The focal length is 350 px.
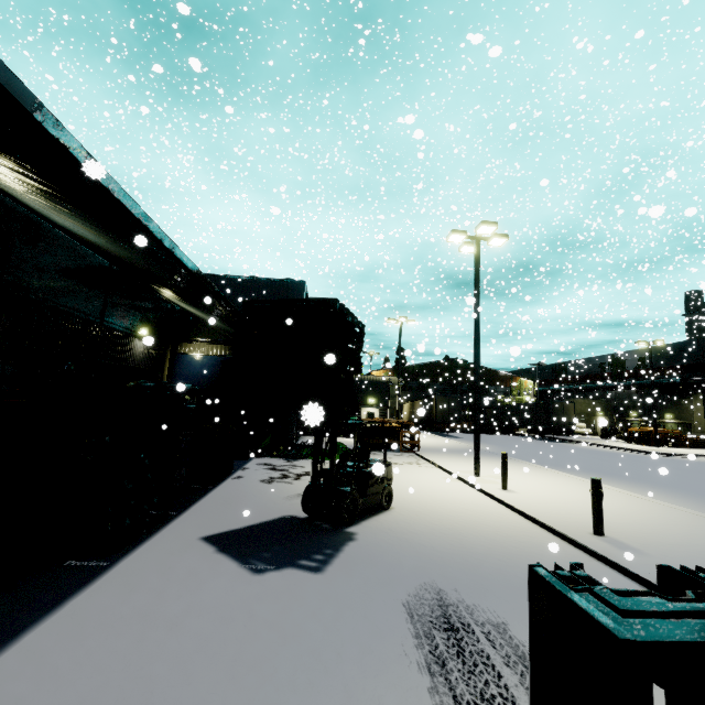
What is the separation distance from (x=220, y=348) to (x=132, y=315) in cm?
557

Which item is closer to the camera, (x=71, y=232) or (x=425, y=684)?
(x=425, y=684)

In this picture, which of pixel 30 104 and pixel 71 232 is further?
pixel 71 232

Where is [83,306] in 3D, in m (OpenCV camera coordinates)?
(-10.11, -1.72, 13.23)

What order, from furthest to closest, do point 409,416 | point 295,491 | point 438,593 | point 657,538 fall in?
point 409,416, point 295,491, point 657,538, point 438,593

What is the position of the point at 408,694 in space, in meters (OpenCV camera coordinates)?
(0.52, 3.18, 3.27)

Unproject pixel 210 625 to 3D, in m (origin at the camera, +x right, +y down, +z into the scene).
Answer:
(-1.66, 3.19, 4.12)

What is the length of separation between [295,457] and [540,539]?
11.0m

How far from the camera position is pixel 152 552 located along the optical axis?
5.95 meters

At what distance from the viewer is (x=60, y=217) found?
880cm

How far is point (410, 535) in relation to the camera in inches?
290

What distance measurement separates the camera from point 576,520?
336 inches

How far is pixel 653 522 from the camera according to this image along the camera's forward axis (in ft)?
28.5

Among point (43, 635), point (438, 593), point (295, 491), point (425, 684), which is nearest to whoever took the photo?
point (425, 684)

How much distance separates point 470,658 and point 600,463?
74.7ft

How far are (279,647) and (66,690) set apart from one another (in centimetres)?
188

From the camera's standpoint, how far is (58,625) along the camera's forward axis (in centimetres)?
399

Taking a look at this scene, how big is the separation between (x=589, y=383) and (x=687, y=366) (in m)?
14.0

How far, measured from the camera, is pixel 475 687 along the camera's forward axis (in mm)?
3395

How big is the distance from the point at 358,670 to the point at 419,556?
306 cm

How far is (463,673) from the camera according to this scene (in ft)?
11.7

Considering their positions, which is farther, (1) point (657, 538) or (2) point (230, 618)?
(1) point (657, 538)

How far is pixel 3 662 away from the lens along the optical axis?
3.40 meters
